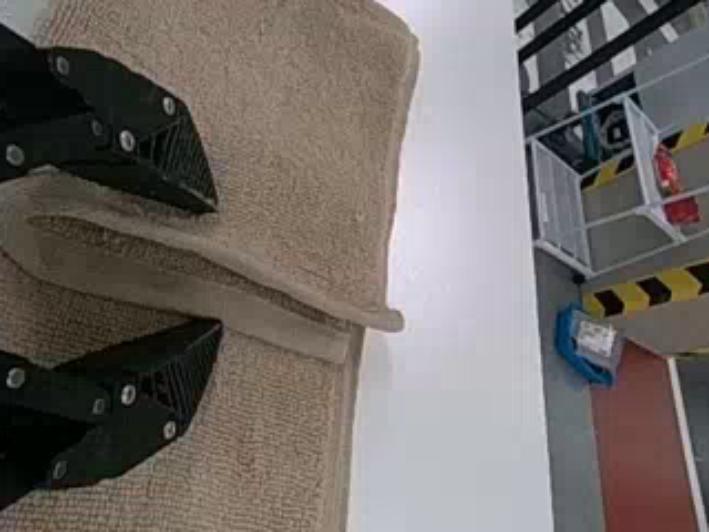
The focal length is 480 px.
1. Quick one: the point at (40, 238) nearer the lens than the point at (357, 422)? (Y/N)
Y
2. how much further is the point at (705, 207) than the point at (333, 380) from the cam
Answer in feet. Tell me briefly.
4.9 feet behind.
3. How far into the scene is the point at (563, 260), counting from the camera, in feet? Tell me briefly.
The camera is 6.4 feet from the point at (563, 260).
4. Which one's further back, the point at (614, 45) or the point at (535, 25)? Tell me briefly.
The point at (535, 25) lies farther out.
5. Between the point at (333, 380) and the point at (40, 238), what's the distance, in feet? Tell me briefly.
Close to 0.4 feet.
